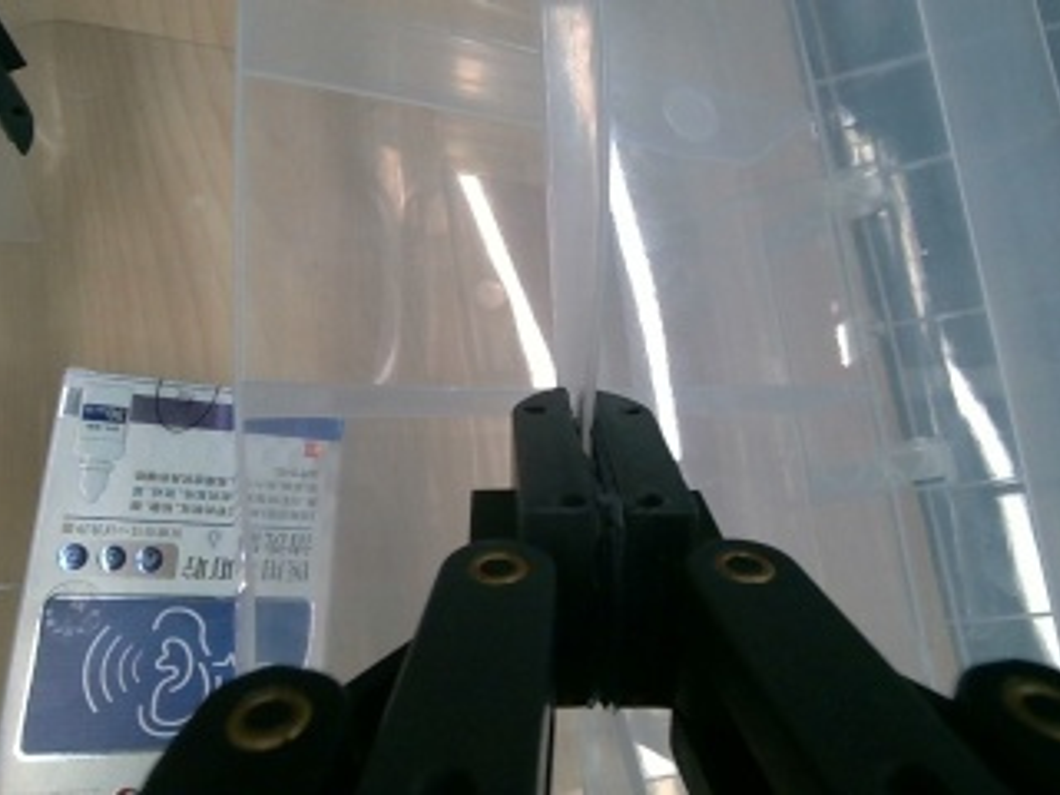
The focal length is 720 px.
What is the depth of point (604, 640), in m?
0.080
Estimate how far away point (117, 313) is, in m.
0.263
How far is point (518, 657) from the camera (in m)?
0.059
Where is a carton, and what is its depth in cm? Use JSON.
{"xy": [150, 611], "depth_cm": 21.5}
